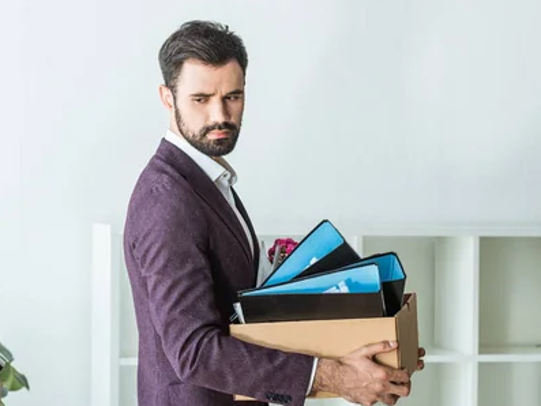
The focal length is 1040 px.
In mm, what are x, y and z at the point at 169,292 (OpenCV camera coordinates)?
(-158, 140, 1631)

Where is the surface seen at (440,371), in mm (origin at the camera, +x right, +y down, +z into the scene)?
(520, 515, 3228)

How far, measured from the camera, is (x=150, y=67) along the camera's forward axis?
10.1ft

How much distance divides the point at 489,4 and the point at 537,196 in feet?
2.09

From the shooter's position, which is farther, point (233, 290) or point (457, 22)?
point (457, 22)

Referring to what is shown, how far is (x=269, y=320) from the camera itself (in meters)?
1.63

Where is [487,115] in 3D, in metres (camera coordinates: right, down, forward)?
(0.69, -0.28, 3.37)

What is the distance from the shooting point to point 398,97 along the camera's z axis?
329 cm

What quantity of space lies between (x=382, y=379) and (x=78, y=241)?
165 centimetres

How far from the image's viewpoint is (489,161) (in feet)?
11.1

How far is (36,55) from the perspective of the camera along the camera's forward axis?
3019 millimetres

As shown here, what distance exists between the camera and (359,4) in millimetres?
3260

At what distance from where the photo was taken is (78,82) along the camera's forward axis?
3047 mm

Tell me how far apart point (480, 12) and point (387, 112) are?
0.45 meters

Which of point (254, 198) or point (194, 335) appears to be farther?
point (254, 198)

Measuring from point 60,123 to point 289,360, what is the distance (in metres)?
1.65

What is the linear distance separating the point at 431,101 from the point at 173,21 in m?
0.85

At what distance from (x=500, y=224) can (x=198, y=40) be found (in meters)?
1.84

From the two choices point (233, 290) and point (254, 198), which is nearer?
point (233, 290)

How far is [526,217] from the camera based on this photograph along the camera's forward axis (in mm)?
3415

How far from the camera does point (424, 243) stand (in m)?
3.24
